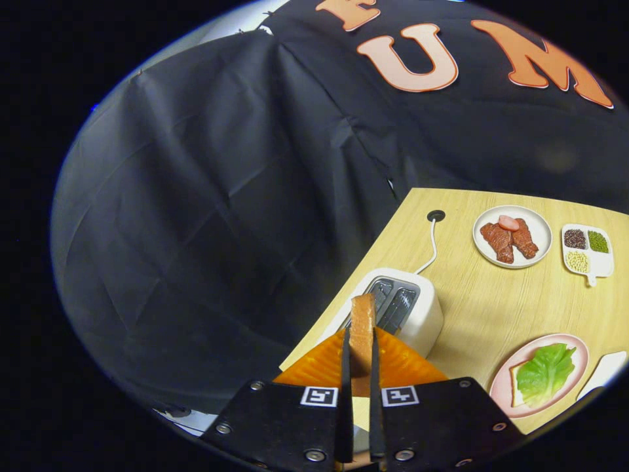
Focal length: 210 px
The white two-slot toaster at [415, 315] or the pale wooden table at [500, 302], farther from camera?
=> The pale wooden table
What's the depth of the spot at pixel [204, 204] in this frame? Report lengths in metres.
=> Roughly 0.682 meters
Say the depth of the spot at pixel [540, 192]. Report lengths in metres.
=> Roughly 0.392 meters
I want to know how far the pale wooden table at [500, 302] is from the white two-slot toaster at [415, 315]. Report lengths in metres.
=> Roughly 0.238 meters
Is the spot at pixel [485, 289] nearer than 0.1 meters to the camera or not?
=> No
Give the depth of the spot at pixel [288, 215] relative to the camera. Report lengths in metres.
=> Roughly 0.855 meters
